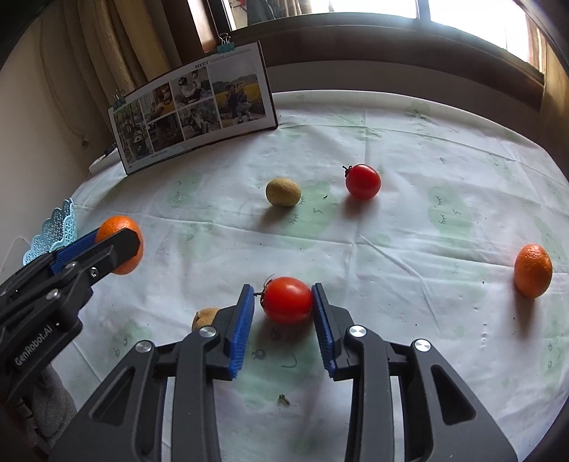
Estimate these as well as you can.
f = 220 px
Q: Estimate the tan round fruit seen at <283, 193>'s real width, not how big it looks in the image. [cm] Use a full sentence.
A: The tan round fruit seen at <283, 193> has a width of 2.8 centimeters.
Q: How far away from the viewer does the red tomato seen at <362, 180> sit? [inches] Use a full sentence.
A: The red tomato seen at <362, 180> appears at a camera distance of 6.2 inches.
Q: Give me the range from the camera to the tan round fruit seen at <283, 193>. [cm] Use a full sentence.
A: From where the picture was taken, the tan round fruit seen at <283, 193> is about 16.9 centimeters away.
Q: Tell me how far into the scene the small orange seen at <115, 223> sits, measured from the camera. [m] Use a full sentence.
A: The distance from the camera to the small orange seen at <115, 223> is 0.110 meters.
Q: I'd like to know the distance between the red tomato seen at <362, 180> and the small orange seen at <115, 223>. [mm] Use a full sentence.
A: A straight line from the red tomato seen at <362, 180> to the small orange seen at <115, 223> would be 179 millimeters long.
